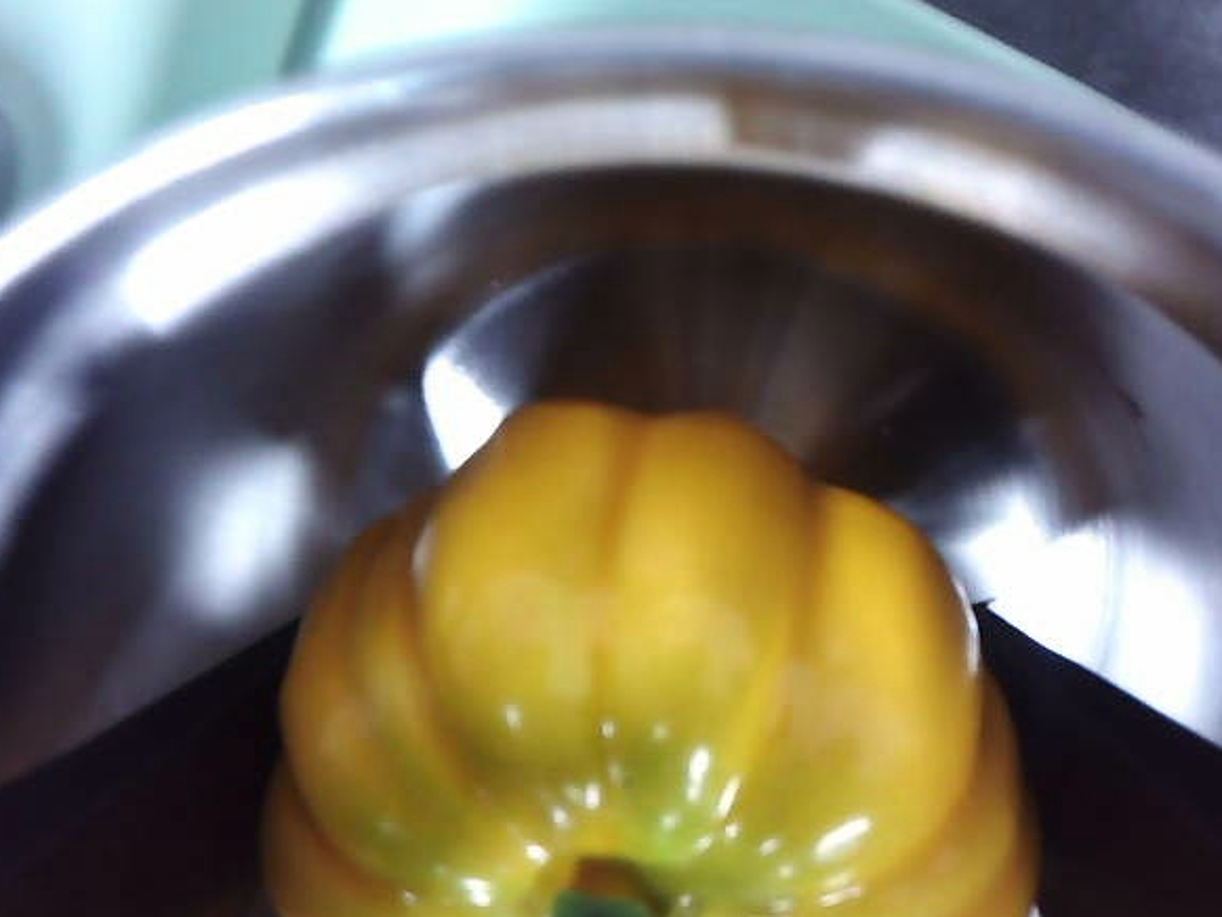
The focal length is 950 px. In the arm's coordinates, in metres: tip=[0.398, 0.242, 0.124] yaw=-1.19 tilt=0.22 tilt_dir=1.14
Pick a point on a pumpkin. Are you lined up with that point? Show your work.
Pumpkin: at (646, 693)
Going straight down, the gripper lands at: (649, 643)
Error right in the picture: about 0.007 m
Error up in the picture: about 0.019 m, ignoring height (the point only appears below the landing spot because of the viewpoint)
Picture right, in the arm's axes = (cos(yaw), sin(yaw)) = (cos(-1.19), sin(-1.19)) = (0.372, -0.928)
Picture up, in the arm's axes = (-sin(yaw), cos(yaw)) = (0.928, 0.372)
Move = error right * picture right + error up * picture up = 0.007 * (0.372, -0.928) + 0.019 * (0.928, 0.372) = (0.020, 0.001) m
New position = tip + move = (0.398, 0.242) + (0.020, 0.001) = (0.418, 0.243) m
Distance to move = sqrt(0.020^2 + 0.001^2) = 0.02002 m
Lined up (within 0.02 m)? 0.02002 >= 0.02, so no
